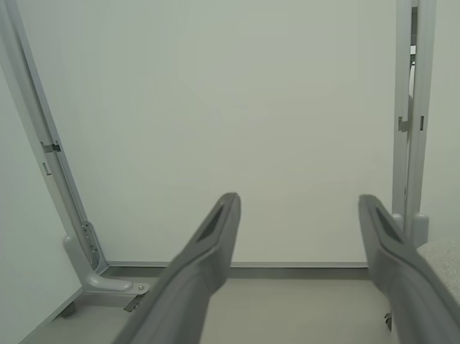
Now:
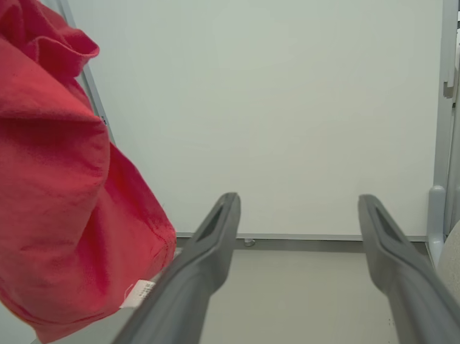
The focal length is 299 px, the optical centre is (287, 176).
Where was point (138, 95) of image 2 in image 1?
[96, 121]
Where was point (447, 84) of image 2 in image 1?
[402, 118]
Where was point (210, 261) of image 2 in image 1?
on the gripper
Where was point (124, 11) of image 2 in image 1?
[83, 37]
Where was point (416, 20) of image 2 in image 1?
[371, 59]
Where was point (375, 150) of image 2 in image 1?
[336, 179]
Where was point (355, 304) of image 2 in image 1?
[319, 335]
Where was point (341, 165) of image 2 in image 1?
[304, 194]
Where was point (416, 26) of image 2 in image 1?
[371, 64]
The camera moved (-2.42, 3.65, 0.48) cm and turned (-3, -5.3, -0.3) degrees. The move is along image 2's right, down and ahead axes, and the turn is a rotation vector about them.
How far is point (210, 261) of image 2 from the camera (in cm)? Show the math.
In image 1: it moves with the camera, so can't triangulate
Depth ≈ 8.4 cm
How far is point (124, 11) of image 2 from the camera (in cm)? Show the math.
In image 1: (83, 37)
Lens distortion: too large to triangulate
Depth ≈ 77.7 cm
